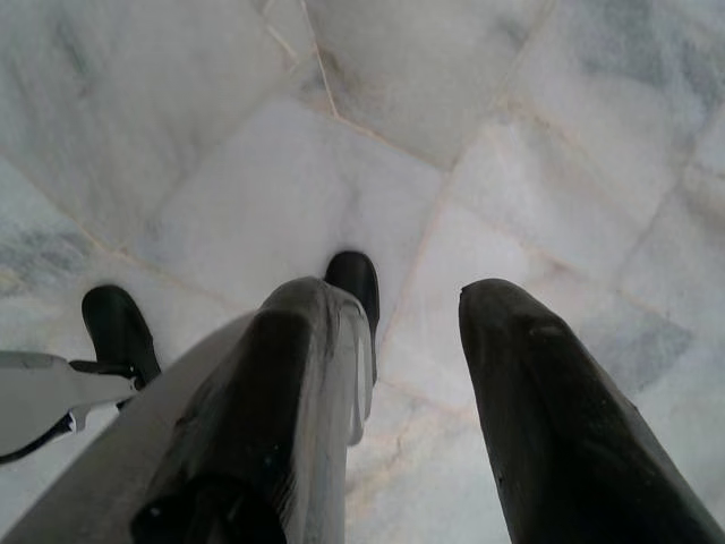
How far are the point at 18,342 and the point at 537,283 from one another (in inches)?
27.98

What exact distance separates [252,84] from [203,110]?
0.238 feet

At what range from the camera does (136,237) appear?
1.977ft

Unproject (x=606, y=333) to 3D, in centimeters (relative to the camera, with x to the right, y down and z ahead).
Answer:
(34.5, 9.6, 63.3)

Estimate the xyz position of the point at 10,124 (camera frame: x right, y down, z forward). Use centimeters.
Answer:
(-45.6, -18.4, 58.7)

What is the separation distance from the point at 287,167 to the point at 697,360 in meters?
0.639

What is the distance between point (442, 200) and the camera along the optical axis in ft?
1.993

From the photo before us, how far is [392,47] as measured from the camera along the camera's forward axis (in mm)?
589

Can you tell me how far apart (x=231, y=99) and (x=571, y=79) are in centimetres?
45.1

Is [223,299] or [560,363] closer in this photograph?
[560,363]

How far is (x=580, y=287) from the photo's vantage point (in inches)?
24.60

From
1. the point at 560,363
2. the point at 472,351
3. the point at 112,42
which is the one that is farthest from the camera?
the point at 112,42

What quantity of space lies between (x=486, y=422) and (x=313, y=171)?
548 mm

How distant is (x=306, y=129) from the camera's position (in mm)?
596

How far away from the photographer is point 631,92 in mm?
604

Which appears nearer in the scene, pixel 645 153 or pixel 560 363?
pixel 560 363

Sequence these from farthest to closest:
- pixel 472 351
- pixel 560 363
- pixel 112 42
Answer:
pixel 112 42
pixel 472 351
pixel 560 363

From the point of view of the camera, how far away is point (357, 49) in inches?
23.19

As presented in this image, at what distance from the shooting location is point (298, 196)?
603 millimetres

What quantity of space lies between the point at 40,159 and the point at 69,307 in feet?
0.653

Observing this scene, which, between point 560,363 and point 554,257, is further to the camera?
point 554,257

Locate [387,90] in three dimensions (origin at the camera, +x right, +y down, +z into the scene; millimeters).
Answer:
(35, -231, 594)

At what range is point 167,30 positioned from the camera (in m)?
0.582
